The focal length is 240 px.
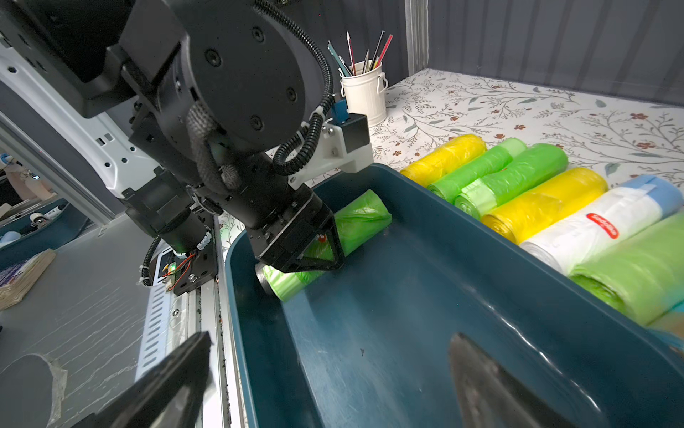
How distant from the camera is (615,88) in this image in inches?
16.93

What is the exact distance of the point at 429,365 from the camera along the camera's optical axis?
0.223 m

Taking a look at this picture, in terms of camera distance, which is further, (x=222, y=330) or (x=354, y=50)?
(x=354, y=50)

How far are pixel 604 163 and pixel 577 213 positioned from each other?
15.3cm

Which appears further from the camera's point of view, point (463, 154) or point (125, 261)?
point (125, 261)

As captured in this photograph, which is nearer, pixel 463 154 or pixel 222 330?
pixel 222 330

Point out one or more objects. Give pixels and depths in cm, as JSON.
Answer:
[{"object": "storage box", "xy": [425, 296], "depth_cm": 26.6}]

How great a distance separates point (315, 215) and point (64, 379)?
0.435m

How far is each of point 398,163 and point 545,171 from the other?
0.705 ft

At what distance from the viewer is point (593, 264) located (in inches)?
8.18

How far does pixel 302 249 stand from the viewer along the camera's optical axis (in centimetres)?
20.1

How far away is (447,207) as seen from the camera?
10.04 inches

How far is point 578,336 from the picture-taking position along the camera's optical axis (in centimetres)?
17.3

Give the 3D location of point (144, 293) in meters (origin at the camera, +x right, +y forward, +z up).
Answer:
(-0.318, 0.407, -0.131)

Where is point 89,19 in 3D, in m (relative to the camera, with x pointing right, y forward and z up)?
(-0.119, 0.118, 0.088)

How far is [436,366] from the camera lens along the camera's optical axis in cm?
22.1

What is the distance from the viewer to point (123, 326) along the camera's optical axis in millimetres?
367

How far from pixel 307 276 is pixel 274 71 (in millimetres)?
181
